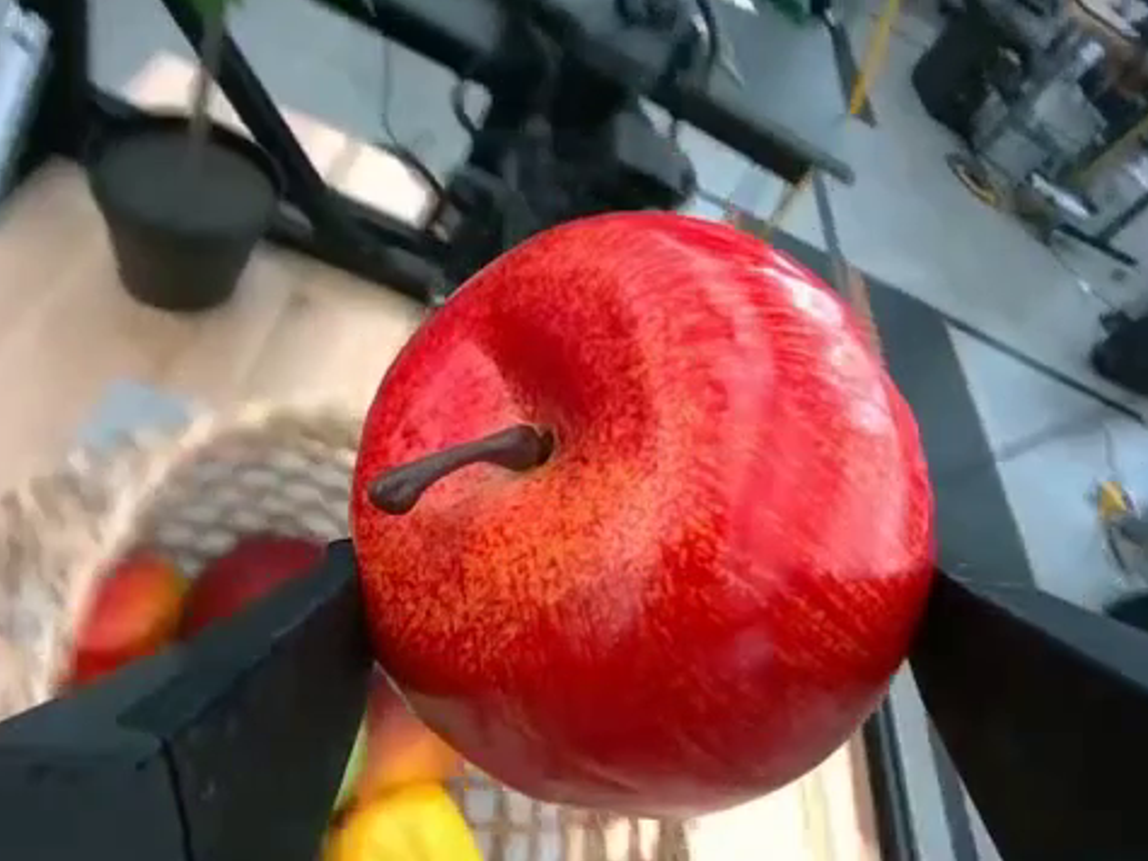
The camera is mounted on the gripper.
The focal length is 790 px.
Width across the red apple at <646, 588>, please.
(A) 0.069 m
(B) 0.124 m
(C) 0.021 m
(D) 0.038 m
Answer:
A
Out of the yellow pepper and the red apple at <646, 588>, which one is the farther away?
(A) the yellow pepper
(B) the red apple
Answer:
A
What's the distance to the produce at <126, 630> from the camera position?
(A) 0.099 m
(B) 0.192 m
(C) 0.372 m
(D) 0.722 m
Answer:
C
